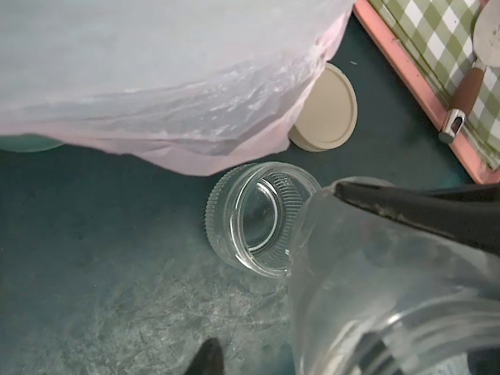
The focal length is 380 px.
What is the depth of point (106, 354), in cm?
26.2
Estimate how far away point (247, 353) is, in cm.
31.2
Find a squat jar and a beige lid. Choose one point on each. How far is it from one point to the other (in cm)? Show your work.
Squat jar: pixel (260, 223), depth: about 32.3 cm
Beige lid: pixel (322, 111), depth: about 35.2 cm
Gap across the image: about 10.8 cm
Depth gap = 35.2 - 32.3 = 2.9 cm
Distance = sqrt(gap across the image^2 + depth gap^2) = sqrt(10.8^2 + 2.9^2) = 11.2 cm
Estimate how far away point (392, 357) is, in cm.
7.8
